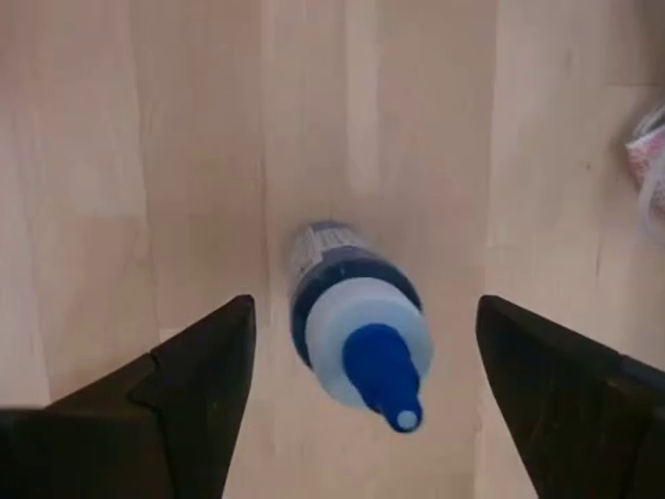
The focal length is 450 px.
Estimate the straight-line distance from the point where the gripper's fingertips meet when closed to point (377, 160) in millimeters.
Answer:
98

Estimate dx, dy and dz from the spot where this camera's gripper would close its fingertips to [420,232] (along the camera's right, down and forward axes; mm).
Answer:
(31, -27, 87)

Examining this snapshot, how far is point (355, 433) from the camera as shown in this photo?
21.1cm

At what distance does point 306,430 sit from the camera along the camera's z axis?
0.207 metres

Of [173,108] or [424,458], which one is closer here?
[173,108]

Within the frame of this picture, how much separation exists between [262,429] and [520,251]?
0.464ft

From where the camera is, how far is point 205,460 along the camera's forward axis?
85mm

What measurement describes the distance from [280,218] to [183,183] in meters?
0.041

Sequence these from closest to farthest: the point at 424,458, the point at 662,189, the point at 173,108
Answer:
the point at 173,108
the point at 662,189
the point at 424,458

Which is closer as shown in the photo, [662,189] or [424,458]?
[662,189]

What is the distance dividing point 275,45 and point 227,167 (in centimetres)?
5.1

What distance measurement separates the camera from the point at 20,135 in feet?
0.552

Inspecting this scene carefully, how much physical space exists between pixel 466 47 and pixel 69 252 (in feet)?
0.596

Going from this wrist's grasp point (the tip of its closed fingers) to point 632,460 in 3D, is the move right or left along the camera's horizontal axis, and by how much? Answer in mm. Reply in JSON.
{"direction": "right", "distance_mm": 34}

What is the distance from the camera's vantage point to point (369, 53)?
0.593 ft

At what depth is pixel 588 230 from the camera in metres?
0.206

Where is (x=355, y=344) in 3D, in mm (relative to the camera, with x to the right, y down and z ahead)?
(4, 19, 90)

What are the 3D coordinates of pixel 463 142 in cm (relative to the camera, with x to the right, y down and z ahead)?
(5.5, -4.5, 19.2)

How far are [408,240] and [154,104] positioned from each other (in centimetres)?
11.7

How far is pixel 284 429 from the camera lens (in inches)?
8.10

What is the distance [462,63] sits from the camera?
0.610ft

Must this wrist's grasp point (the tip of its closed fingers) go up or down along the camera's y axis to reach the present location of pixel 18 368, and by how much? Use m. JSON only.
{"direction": "down", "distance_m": 0.031}

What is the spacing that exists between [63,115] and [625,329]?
0.863ft

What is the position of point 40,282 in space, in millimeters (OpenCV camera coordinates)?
(-119, 13, 179)

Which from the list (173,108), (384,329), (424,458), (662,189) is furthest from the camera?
(424,458)

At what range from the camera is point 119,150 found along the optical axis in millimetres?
174
